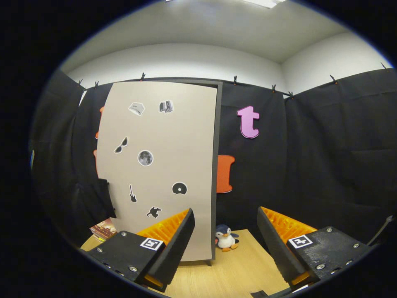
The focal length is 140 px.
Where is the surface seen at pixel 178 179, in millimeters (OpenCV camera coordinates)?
(-55, 90, 348)

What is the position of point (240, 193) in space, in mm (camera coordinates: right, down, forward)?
(284, 359, 869)

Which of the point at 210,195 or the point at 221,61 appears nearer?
the point at 210,195

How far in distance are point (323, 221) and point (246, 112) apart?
3.579ft

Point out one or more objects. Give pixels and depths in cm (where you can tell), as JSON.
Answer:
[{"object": "shoe cabinet door", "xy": [165, 136], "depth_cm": 35.9}, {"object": "small toy penguin", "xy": [226, 238]}, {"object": "wooden table", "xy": [239, 269]}]

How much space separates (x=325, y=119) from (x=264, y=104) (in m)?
0.51

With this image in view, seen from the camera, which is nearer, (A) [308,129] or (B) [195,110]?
(B) [195,110]

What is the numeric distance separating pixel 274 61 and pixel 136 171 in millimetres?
2372

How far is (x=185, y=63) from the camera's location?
125.7 centimetres

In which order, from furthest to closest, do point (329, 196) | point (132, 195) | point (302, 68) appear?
point (302, 68), point (329, 196), point (132, 195)

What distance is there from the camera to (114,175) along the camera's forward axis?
1.121ft

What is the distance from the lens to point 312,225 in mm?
541

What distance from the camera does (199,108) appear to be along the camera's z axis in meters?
0.37

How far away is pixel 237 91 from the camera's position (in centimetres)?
94.5

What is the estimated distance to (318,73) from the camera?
0.80 m

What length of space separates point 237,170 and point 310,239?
867mm

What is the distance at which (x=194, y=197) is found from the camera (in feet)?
1.13

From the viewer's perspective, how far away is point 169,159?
1.156 ft
